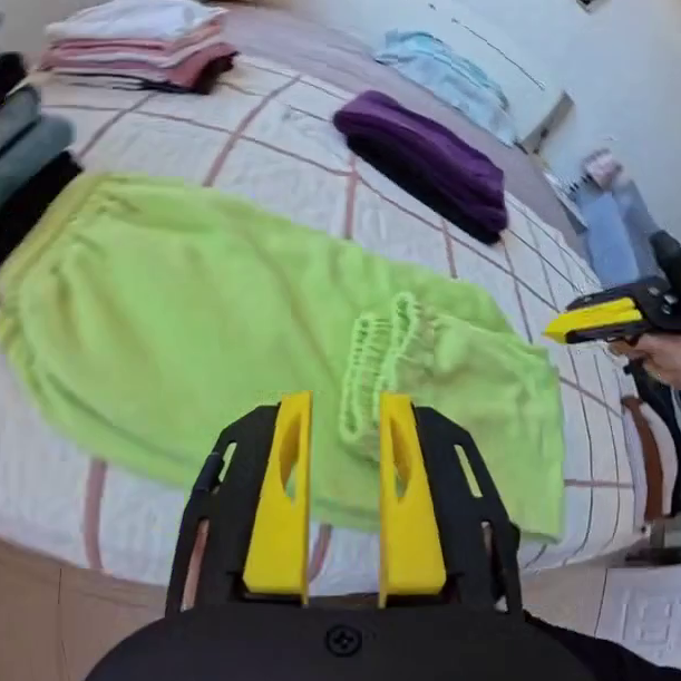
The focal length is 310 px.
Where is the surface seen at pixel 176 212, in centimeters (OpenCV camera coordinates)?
(-14.7, -12.3, 25.7)

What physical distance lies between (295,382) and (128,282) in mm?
163

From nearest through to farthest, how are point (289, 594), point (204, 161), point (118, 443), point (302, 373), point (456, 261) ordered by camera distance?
point (289, 594), point (118, 443), point (302, 373), point (204, 161), point (456, 261)

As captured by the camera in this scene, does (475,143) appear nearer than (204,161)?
No

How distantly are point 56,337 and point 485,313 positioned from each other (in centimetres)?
47.6

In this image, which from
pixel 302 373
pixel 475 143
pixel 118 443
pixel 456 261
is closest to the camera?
pixel 118 443

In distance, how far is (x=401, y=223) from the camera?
492 millimetres

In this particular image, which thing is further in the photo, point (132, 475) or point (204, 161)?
point (204, 161)

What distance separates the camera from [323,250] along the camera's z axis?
348 mm

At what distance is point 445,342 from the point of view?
1.152ft

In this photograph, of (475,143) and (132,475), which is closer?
(132,475)

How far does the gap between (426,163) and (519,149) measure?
1.69 m

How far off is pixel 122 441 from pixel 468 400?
35.2cm

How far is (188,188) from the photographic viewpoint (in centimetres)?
27.1

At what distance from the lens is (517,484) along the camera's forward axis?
0.34m

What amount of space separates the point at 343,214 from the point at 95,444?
1.318 feet

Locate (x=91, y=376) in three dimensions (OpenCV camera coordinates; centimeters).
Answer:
(-17.4, 1.7, 17.8)

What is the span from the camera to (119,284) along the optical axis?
0.21 meters

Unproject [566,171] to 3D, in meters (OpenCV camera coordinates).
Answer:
(1.806, -1.464, 2.006)

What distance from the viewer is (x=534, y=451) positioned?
1.206ft

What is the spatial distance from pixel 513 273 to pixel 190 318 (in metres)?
0.64

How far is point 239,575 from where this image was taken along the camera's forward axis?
54 mm

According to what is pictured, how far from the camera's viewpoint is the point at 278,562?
5.7cm
